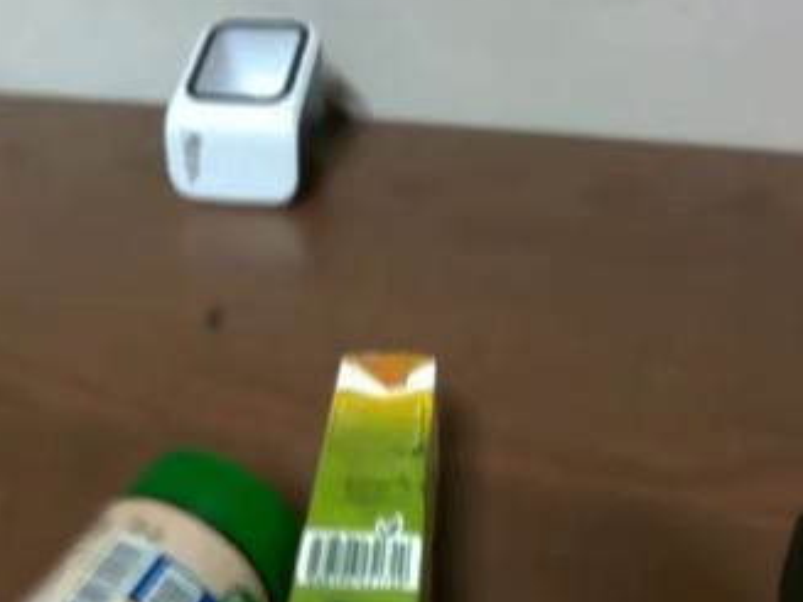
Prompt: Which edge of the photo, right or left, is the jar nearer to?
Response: left

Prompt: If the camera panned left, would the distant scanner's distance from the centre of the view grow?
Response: no

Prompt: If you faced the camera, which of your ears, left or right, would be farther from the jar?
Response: left

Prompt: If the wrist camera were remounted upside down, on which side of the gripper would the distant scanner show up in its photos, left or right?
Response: right

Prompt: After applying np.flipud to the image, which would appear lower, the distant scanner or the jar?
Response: the distant scanner

